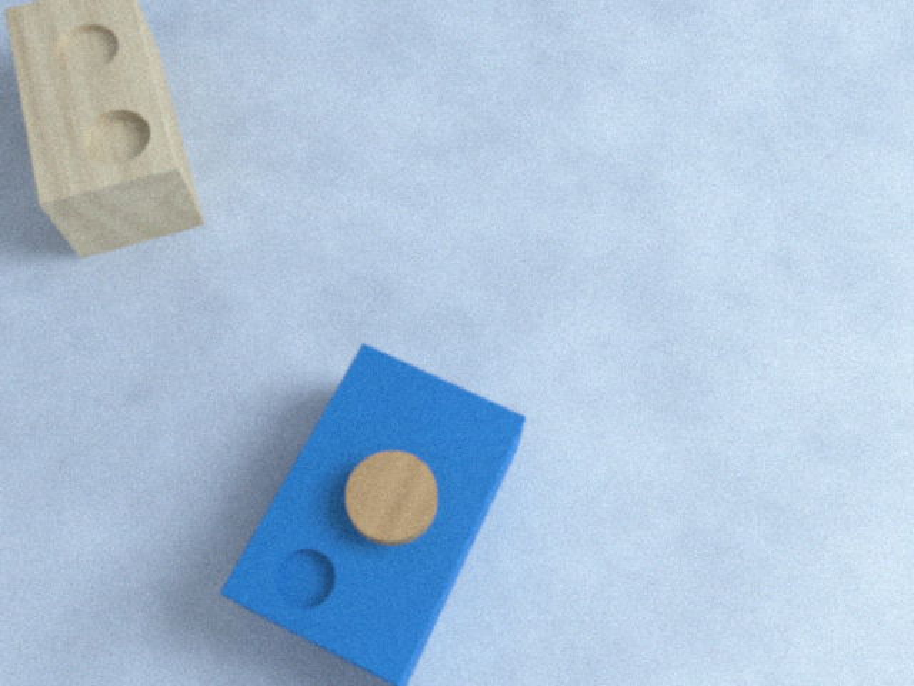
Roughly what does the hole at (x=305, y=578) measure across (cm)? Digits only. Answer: 2.5
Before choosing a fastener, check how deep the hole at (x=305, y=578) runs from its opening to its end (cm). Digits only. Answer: 0.6
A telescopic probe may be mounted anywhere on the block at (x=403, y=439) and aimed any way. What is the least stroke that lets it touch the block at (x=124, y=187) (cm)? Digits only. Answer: 13.5
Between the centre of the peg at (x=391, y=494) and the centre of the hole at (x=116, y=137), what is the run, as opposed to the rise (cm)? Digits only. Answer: 23.8
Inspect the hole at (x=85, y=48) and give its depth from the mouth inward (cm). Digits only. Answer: 0.6
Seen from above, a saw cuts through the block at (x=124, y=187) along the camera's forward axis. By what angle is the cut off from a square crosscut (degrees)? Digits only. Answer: 71
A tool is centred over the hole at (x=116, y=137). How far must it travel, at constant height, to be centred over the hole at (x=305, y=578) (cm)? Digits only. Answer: 24.7
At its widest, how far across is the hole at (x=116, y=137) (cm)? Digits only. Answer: 3.5
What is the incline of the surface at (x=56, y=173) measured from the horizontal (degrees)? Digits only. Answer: 0
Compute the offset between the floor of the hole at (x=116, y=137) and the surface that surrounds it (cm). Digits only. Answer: 0.9
